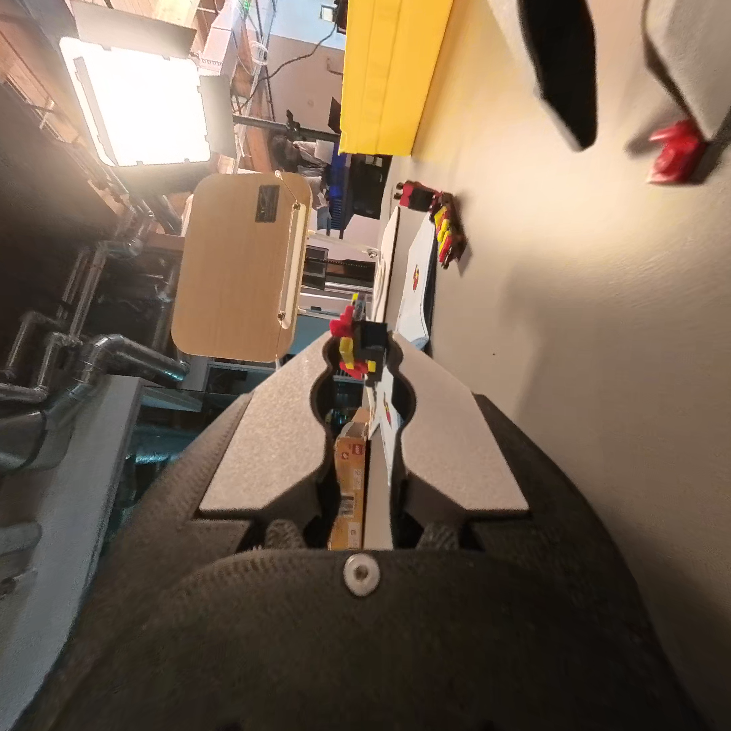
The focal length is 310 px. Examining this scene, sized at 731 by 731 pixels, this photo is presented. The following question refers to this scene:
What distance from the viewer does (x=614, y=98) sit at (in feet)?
0.308

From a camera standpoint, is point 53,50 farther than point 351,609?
Yes

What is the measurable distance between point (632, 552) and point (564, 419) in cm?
3.7

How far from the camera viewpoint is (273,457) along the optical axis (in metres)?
0.075

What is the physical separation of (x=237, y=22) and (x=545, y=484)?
6.504 metres

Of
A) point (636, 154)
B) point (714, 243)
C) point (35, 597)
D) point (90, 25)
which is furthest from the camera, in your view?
point (35, 597)

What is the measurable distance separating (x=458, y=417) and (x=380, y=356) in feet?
0.170

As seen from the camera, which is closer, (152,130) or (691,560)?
(691,560)

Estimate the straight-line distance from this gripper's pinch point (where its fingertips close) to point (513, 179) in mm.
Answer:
103

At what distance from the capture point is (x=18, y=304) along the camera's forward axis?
2312 millimetres

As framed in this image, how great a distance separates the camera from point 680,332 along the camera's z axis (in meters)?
0.068

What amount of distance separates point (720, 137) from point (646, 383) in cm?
5.4

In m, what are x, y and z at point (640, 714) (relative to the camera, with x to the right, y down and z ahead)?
(0.034, 0.043, 0.038)

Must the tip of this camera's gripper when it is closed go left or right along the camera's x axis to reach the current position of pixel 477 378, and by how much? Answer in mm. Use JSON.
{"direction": "right", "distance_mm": 57}

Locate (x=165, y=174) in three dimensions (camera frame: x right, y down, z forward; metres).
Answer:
(-0.526, -0.502, 0.807)

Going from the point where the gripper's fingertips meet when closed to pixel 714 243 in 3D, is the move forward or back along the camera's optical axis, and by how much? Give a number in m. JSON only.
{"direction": "back", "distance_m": 0.089}

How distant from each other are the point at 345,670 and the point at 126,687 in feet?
0.091

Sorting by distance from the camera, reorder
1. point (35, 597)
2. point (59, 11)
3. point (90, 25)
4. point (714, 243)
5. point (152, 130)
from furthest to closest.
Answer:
point (35, 597) → point (59, 11) → point (152, 130) → point (90, 25) → point (714, 243)

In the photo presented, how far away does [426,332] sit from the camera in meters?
0.246

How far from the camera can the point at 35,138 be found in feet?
6.987

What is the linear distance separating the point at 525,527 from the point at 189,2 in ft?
20.441

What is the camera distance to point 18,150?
2075 millimetres

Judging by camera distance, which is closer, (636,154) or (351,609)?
(351,609)

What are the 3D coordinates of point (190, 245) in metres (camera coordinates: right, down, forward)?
(-0.328, -0.225, 0.575)

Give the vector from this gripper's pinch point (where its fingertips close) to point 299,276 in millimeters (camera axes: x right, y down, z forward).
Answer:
(-115, -138, 377)

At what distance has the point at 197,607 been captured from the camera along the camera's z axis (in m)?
0.046

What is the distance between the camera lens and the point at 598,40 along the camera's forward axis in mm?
104
